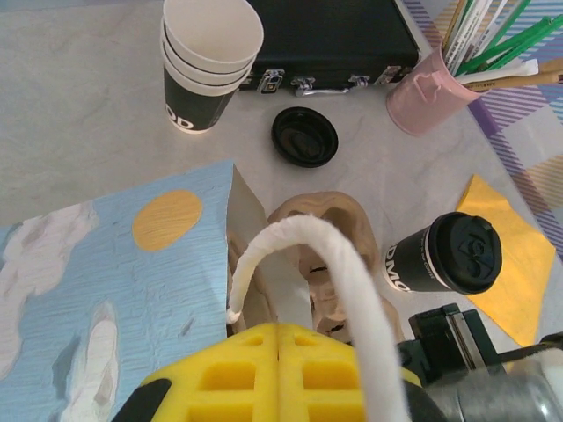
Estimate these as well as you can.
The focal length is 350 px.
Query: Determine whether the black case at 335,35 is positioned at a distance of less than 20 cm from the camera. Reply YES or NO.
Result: NO
